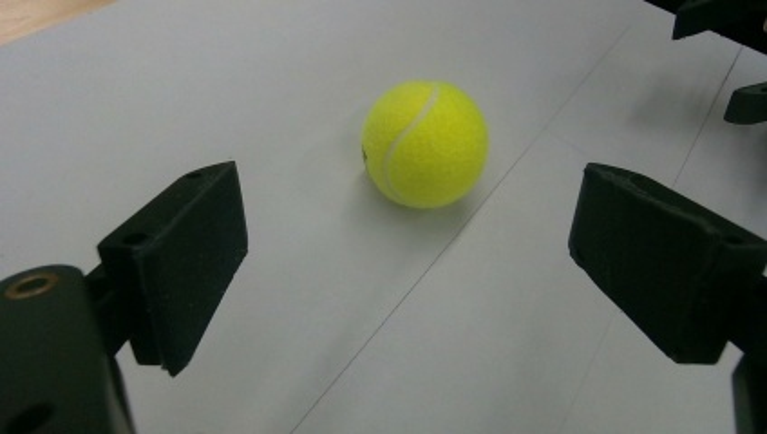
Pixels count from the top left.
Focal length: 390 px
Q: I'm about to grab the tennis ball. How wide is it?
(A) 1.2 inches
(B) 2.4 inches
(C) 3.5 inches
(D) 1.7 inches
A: B
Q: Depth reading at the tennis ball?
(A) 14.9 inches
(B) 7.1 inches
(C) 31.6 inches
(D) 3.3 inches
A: B
